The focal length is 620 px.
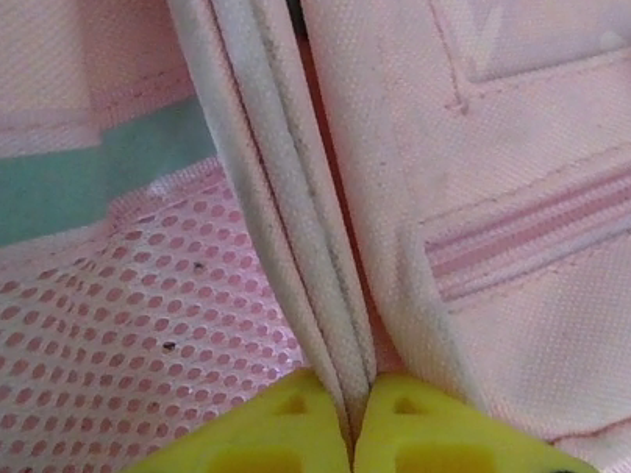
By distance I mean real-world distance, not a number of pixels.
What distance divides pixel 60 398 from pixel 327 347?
43 mm

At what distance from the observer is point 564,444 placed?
0.099 meters

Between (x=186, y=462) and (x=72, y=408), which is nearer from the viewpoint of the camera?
(x=186, y=462)

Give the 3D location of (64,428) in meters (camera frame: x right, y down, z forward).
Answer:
(-0.038, 0.029, 0.098)

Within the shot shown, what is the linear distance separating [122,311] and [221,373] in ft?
0.072

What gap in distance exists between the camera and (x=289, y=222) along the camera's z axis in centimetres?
8.1

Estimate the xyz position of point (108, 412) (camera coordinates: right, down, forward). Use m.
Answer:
(-0.033, 0.028, 0.102)

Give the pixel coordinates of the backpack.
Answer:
[531,120]

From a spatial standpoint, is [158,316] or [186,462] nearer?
[186,462]

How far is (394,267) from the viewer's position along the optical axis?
0.291 ft

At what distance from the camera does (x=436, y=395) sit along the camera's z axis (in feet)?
0.281

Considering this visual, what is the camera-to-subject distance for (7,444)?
0.303 ft

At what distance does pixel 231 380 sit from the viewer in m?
0.114

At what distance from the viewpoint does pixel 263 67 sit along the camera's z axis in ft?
0.249

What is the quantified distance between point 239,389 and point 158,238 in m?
0.032

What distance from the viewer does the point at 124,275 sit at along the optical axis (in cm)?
10.1
